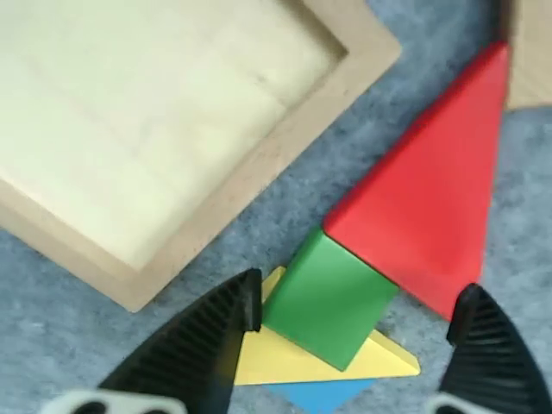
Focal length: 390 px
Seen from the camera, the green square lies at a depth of 12 cm.
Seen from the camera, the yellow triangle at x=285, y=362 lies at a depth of 14 cm.
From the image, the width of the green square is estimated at 3 cm.
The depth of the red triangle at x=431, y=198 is 11 cm.
